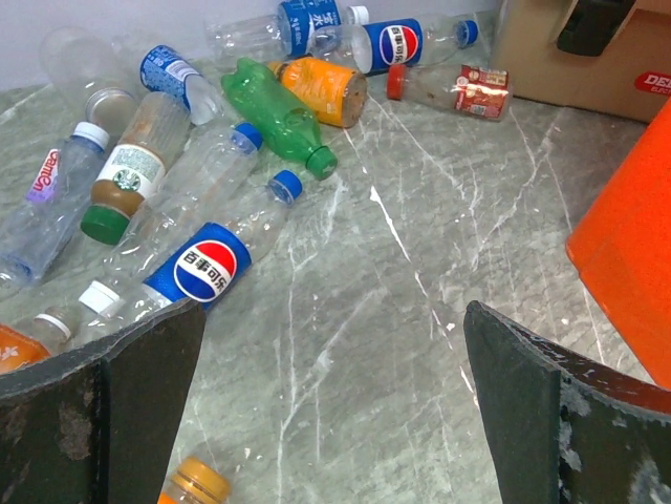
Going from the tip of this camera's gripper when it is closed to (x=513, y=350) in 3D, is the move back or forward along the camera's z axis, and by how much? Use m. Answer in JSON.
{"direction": "back", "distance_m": 0.048}

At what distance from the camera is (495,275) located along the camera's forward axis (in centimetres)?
44.6

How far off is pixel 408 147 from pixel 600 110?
261mm

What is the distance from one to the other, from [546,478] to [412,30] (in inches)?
22.80

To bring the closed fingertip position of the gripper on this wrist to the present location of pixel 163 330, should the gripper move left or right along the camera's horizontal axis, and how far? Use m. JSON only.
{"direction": "left", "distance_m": 0.044}

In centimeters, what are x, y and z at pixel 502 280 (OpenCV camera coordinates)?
(16.6, 2.9, 44.3)

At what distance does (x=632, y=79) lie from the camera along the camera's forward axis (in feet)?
1.681

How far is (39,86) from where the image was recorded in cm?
56.4

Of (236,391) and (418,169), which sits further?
(418,169)

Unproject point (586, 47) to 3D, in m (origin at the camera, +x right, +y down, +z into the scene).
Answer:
(0.271, -0.220, 0.475)

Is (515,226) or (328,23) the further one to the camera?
(328,23)

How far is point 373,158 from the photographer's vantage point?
1.712 ft

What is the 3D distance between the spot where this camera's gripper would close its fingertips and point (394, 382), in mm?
262

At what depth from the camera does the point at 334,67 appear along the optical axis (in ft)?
1.677

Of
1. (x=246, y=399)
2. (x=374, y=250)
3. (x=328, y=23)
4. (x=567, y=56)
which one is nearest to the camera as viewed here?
(x=246, y=399)

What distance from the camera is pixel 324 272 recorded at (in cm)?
44.3

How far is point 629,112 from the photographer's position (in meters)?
0.555

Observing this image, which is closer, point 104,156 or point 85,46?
point 104,156

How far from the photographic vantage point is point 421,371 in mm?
394

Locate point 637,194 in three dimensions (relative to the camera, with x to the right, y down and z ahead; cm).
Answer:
(24.5, -4.6, 35.6)

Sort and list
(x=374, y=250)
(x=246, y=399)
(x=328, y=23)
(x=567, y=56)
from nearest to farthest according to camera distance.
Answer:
(x=246, y=399) → (x=374, y=250) → (x=567, y=56) → (x=328, y=23)

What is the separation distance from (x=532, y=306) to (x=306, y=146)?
27.9cm

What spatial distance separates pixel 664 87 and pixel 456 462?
0.486 meters

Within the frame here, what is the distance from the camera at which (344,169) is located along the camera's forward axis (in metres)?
0.510

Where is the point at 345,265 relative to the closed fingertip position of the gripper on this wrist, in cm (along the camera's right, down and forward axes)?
(1.1, -0.6, 29.8)

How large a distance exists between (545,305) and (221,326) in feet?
1.008

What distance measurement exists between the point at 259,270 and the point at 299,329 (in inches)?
2.86
